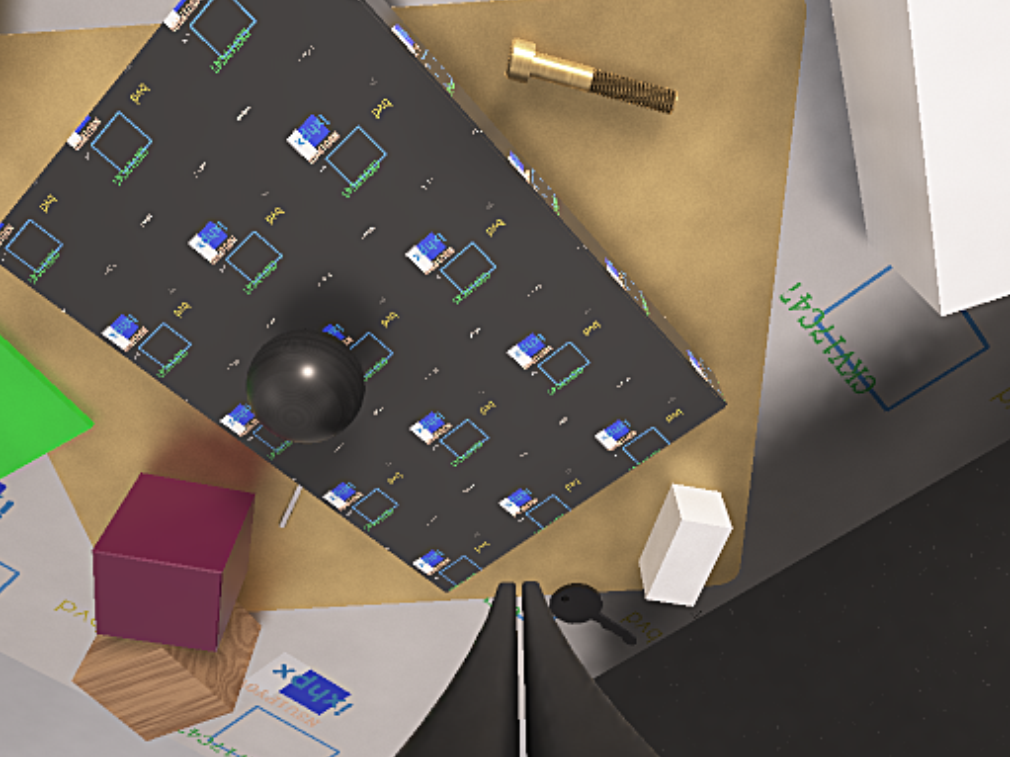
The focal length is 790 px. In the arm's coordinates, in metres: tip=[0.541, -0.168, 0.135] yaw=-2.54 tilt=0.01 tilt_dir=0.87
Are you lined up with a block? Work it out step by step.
Block: pixel (971, 97)
Where the gripper would land: (514, 254)
Error right in the image ~ 0.123 m
Error up in the image ~ 0.057 m
Image right, in the arm's axes = (cos(yaw), sin(yaw)) = (cos(-2.54), sin(-2.54)) = (-0.824, -0.566)
Image up, in the arm's axes = (-sin(yaw), cos(yaw)) = (0.566, -0.824)
Move = error right * image right + error up * image up = 0.123 * (-0.824, -0.566) + 0.057 * (0.566, -0.824) = (-0.069, -0.117) m
Target = tip + move = (0.541, -0.168) + (-0.069, -0.117) = (0.472, -0.285) m
Distance to move = sqrt((-0.069)**2 + (-0.117)**2) = 0.136 m
Lined up (within 0.02 m)? 0.136 >= 0.02, so no
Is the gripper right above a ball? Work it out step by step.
Ball: pixel (305, 386)
Where the gripper would land: (514, 254)
Error right in the image ~ -0.069 m
Error up in the image ~ -0.029 m
Image right, in the arm's axes = (cos(yaw), sin(yaw)) = (cos(-2.54), sin(-2.54)) = (-0.824, -0.566)
Image up, in the arm's axes = (-sin(yaw), cos(yaw)) = (0.566, -0.824)
Move = error right * image right + error up * image up = -0.069 * (-0.824, -0.566) + (-0.029) * (0.566, -0.824) = (0.040, 0.063) m
Target = tip + move = (0.541, -0.168) + (0.040, 0.063) = (0.581, -0.105) m
Distance to move = sqrt(0.040**2 + 0.063**2) = 0.075 m
Lined up (within 0.02 m)? 0.075 >= 0.02, so no
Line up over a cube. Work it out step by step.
Cube: pixel (172, 562)
Where the gripper would land: (514, 254)
Error right in the image ~ -0.138 m
Error up in the image ~ -0.118 m
Image right, in the arm's axes = (cos(yaw), sin(yaw)) = (cos(-2.54), sin(-2.54)) = (-0.824, -0.566)
Image up, in the arm's axes = (-sin(yaw), cos(yaw)) = (0.566, -0.824)
Move = error right * image right + error up * image up = -0.138 * (-0.824, -0.566) + (-0.118) * (0.566, -0.824) = (0.047, 0.175) m
Target = tip + move = (0.541, -0.168) + (0.047, 0.175) = (0.588, 0.007) m
Distance to move = sqrt(0.047**2 + 0.175**2) = 0.181 m
Lined up before the move (within 0.02 m)? 0.181 >= 0.02, so no
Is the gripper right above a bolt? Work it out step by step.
Bolt: pixel (586, 78)
Where the gripper would land: (514, 254)
Error right in the image ~ 0.024 m
Error up in the image ~ 0.054 m
Image right, in the arm's axes = (cos(yaw), sin(yaw)) = (cos(-2.54), sin(-2.54)) = (-0.824, -0.566)
Image up, in the arm's axes = (-sin(yaw), cos(yaw)) = (0.566, -0.824)
Move = error right * image right + error up * image up = 0.024 * (-0.824, -0.566) + 0.054 * (0.566, -0.824) = (0.011, -0.058) m
Target = tip + move = (0.541, -0.168) + (0.011, -0.058) = (0.552, -0.226) m
Distance to move = sqrt(0.011**2 + (-0.058)**2) = 0.059 m
Lined up (within 0.02 m)? 0.059 >= 0.02, so no
